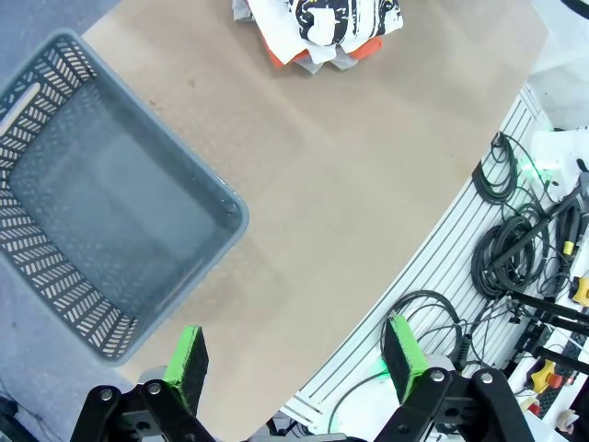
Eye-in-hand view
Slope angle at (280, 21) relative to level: 49°
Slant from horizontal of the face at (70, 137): 1°
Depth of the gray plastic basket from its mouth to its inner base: 122 millimetres
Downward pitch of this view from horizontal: 76°
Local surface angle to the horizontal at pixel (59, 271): 88°
